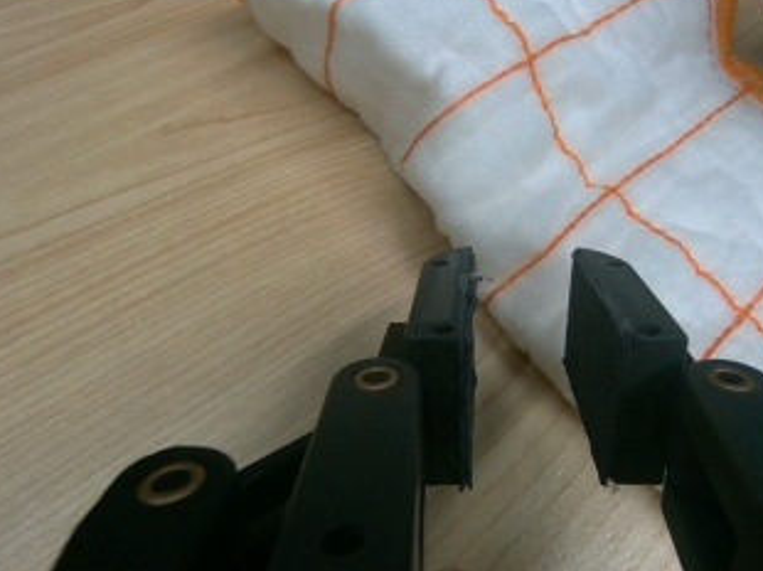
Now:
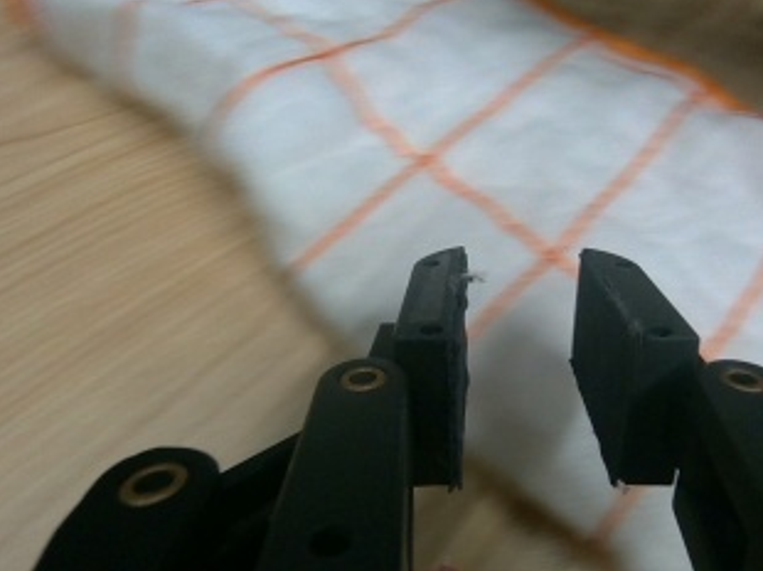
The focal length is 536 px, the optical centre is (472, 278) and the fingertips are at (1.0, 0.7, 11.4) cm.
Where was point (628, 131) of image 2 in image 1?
out of view
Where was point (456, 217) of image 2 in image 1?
[647, 255]
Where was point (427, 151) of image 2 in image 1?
[614, 184]
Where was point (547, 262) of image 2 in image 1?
[741, 318]
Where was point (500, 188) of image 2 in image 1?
[689, 231]
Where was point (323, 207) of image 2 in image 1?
[519, 234]
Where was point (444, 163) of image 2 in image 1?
[631, 196]
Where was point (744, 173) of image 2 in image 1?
out of view
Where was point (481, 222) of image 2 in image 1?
[674, 266]
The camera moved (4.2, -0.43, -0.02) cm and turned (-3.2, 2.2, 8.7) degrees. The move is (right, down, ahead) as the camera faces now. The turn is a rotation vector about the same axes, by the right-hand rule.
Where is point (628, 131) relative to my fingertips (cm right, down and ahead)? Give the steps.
In image 1: out of view, so can't triangulate
Depth: about 16.2 cm
Right of the camera = (x - centre x) * depth / focal length = (628 - 472) * 16.2 / 536 = 4.7 cm
Down from the camera = (y - centre y) * depth / focal length = (131 - 278) * 16.2 / 536 = -4.4 cm
Offset = (right, down, depth) - fingertips = (4.7, -4.4, 16.2) - (1.0, 0.7, 11.4) = (3.7, -5.1, 4.8) cm
Between the fingers? no
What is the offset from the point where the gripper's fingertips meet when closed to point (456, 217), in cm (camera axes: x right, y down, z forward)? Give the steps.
In image 1: (647, 255)
Lens distortion: small
Without the rotation = (647, 255) rotated by (3.2, -2.2, -8.7) degrees = (618, 201)
Disparity in x = 618 - 456 = 162 px
Pixels from centre = 618 - 472 = 146 px
Depth = (focal length * move right - pixels from centre * move ahead) / disparity = (536 * 4.2 - 146 * (-0.02)) / 162 = (2251.2 - (-2.92)) / 162 = 2254.12 / 162 = 13.9 cm
Right of the camera = (x - centre x) * depth / focal length = (456 - 472) * 13.9 / 536 = -0.4 cm
Down from the camera = (y - centre y) * depth / focal length = (217 - 278) * 13.9 / 536 = -1.6 cm
Offset = (right, down, depth) - fingertips = (-0.4, -1.6, 13.9) - (1.0, 0.7, 11.4) = (-1.4, -2.3, 2.5) cm
Between the fingers? no
